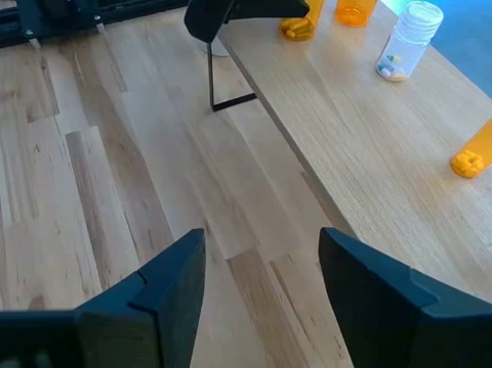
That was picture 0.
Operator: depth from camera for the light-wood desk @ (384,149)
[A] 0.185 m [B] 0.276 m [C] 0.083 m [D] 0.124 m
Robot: B
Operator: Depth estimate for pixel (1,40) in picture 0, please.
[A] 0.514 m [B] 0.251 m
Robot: A
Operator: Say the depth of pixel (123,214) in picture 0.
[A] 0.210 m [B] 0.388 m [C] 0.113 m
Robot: B
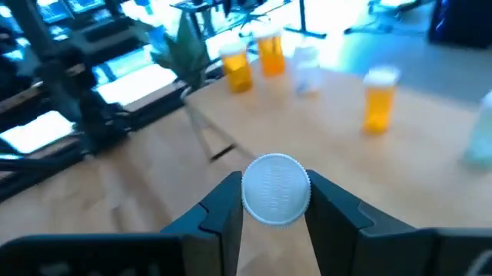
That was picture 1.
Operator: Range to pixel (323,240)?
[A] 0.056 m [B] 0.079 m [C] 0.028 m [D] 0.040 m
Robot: B
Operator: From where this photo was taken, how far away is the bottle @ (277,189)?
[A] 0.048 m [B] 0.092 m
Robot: B
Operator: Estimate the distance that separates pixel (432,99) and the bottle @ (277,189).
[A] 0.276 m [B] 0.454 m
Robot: A
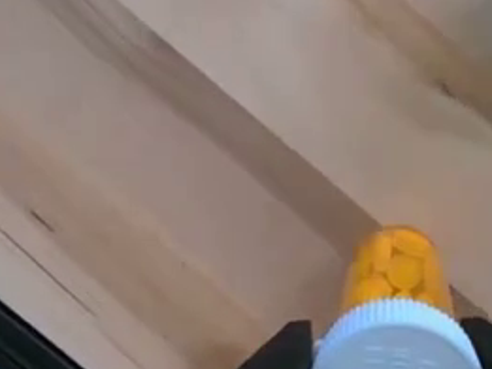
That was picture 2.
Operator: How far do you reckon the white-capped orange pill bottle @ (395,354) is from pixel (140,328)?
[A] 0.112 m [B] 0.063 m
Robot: A
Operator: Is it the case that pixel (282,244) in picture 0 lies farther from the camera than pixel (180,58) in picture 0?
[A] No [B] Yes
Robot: A
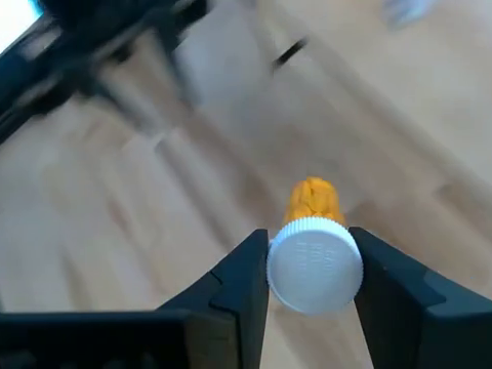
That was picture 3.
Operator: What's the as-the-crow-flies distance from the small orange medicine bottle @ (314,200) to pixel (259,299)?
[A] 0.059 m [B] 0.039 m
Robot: A
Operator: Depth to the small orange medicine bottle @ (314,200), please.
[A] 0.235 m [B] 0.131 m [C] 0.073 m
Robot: B
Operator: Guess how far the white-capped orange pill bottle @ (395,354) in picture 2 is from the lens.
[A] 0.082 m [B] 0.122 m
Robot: A
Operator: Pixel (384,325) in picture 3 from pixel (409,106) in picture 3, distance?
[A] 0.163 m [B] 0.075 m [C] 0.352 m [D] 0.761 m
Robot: C
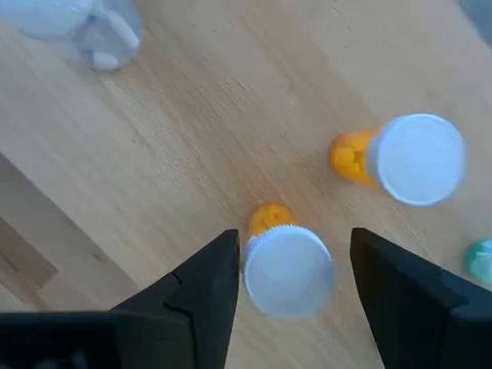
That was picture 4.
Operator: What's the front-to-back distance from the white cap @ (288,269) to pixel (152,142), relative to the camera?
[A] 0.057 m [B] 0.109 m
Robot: A
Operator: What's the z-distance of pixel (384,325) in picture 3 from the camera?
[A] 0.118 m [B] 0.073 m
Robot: B
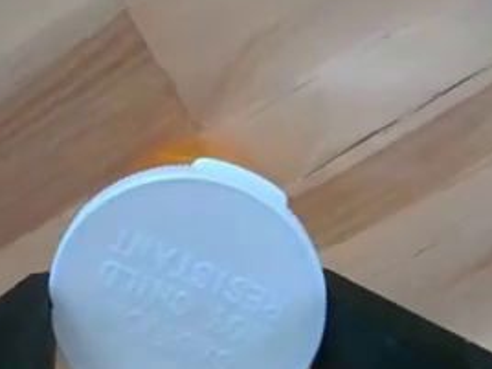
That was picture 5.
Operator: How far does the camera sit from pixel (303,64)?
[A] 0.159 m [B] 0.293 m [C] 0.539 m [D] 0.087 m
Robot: A
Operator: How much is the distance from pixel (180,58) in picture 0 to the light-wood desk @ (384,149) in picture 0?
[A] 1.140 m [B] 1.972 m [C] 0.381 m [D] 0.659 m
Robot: C
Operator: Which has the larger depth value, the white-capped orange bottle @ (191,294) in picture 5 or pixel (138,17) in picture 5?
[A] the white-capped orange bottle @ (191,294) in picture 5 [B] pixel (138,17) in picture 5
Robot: B
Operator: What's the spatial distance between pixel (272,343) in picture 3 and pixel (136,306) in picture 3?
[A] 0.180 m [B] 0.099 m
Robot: A
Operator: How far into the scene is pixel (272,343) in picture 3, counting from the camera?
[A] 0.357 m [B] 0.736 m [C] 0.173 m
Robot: A
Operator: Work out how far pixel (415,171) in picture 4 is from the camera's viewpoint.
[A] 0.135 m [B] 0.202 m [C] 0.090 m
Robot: C
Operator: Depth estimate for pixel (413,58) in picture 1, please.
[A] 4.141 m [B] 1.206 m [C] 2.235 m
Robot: C
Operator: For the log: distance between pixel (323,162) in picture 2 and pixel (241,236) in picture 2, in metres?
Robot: 0.030 m
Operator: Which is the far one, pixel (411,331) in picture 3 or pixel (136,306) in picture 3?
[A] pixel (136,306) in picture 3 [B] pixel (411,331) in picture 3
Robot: A
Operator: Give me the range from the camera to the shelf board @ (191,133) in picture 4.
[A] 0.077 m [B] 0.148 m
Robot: B
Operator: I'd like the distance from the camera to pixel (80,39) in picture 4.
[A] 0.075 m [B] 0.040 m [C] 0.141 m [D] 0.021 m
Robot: C
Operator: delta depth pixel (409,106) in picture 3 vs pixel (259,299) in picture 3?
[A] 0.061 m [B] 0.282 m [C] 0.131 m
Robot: B
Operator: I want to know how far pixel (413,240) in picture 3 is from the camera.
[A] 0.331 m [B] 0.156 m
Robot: A
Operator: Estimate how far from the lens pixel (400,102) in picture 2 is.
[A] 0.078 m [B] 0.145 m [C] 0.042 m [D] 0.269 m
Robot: B
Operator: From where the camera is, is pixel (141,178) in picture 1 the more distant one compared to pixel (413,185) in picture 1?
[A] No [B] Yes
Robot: B
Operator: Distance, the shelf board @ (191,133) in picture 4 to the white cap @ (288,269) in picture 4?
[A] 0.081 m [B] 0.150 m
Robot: A
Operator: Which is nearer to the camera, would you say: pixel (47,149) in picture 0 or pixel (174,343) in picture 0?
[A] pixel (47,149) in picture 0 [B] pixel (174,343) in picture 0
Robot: B
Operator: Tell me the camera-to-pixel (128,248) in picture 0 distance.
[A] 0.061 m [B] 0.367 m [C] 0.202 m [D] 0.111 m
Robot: B
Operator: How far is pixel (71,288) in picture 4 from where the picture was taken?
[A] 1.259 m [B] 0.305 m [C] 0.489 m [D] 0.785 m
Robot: B
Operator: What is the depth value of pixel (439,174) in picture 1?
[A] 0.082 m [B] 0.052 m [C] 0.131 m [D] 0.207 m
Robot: D
